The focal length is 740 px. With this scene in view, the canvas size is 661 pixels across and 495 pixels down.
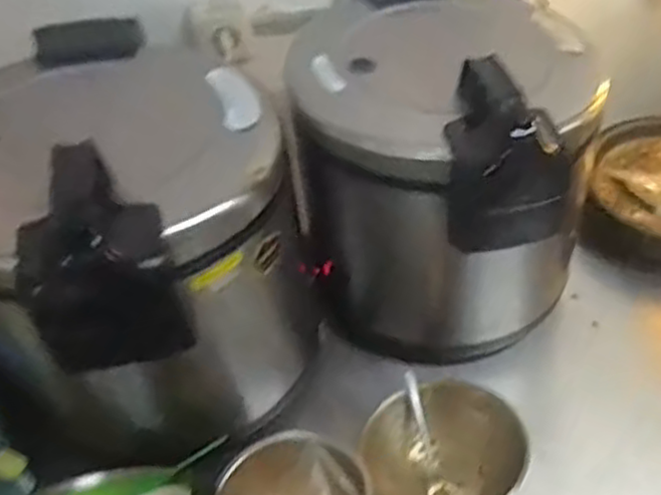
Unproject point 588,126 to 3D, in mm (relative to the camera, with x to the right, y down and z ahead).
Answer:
(288, -136, 808)

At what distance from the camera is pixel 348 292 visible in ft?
3.232

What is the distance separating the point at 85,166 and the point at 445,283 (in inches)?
18.06

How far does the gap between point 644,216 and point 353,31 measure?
0.525 metres

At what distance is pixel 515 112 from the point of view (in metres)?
0.714

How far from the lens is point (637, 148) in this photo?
4.025ft

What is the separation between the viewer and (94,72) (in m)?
0.940

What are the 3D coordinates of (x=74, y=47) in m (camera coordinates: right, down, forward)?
(-0.280, -0.220, 0.954)

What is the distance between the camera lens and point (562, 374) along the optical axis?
97.0 centimetres

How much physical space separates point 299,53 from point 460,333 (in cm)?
40.3

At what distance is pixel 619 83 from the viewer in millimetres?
1380

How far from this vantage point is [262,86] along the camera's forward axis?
120.9cm

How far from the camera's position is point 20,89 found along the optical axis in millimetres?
887

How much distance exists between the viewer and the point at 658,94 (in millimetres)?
1368

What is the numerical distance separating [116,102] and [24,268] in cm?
31.1

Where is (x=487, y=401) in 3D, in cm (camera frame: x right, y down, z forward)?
(18.5, 18.1, 83.6)
